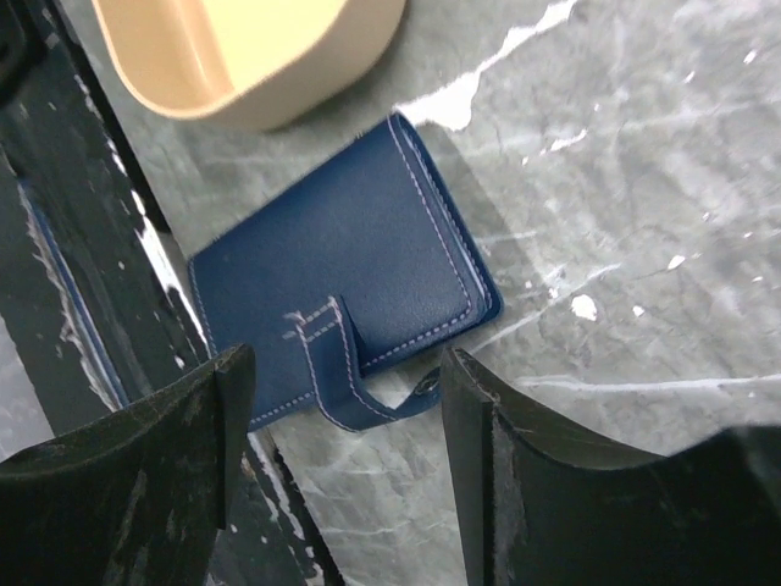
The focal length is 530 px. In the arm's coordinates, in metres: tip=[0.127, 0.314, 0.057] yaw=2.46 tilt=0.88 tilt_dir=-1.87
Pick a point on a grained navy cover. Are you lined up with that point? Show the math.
Grained navy cover: at (341, 281)
Where the gripper would land if it went straight down: (378, 344)
Gap right in the picture ≈ -0.014 m
Gap up in the picture ≈ 0.019 m
Picture right, in the arm's axes = (cos(yaw), sin(yaw)) = (cos(2.46), sin(2.46)) = (-0.777, 0.630)
Picture up, in the arm's axes = (-sin(yaw), cos(yaw)) = (-0.630, -0.777)
Move = gap right * picture right + gap up * picture up = -0.014 * (-0.777, 0.630) + 0.019 * (-0.630, -0.777) = (-0.001, -0.024) m
Target = tip + move = (0.127, 0.314) + (-0.001, -0.024) = (0.126, 0.290) m
Length of the move = sqrt((-0.001)^2 + (-0.024)^2) = 0.024 m
Lined up (within 0.02 m)? 0.024 >= 0.02, so no
